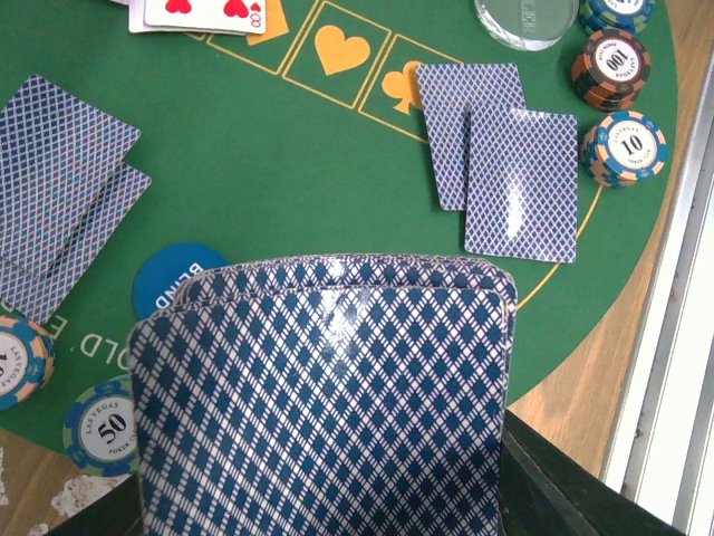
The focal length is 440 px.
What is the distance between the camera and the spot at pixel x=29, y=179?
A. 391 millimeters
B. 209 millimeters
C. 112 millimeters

B.

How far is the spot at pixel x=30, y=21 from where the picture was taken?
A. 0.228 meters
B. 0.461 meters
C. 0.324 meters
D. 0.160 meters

A.

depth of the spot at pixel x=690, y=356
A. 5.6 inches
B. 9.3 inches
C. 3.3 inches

B.

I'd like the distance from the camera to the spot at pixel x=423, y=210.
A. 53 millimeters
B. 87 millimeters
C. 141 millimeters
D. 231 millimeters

D.

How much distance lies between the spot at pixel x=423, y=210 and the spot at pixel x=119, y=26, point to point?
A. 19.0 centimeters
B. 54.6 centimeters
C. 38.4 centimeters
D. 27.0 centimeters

A.

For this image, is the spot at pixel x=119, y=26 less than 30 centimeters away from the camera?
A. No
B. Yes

B.

